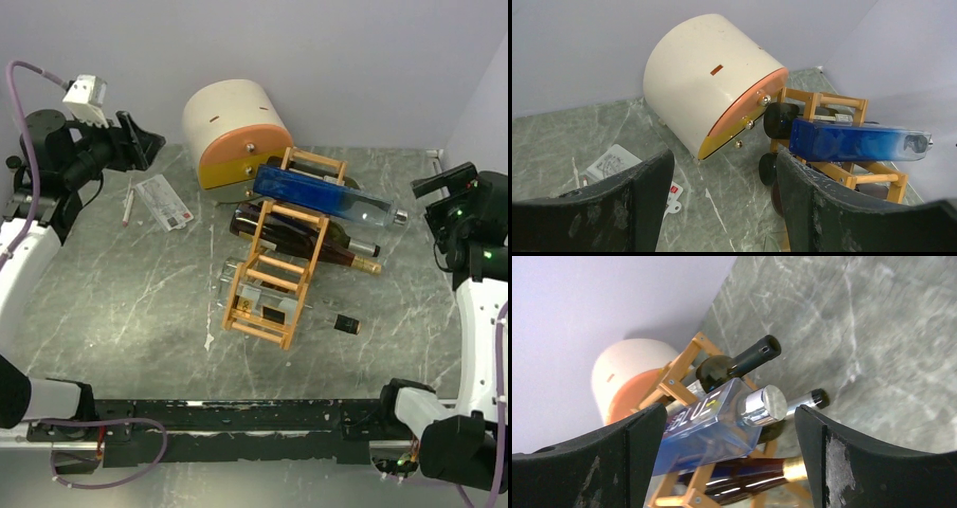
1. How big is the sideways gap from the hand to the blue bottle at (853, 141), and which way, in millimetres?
For the blue bottle at (853, 141): 197mm right.
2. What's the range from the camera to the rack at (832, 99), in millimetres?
It's 414mm away.
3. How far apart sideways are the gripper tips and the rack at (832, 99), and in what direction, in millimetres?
Roughly 184mm right for the rack at (832, 99).
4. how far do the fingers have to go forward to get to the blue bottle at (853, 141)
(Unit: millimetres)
Approximately 132mm.
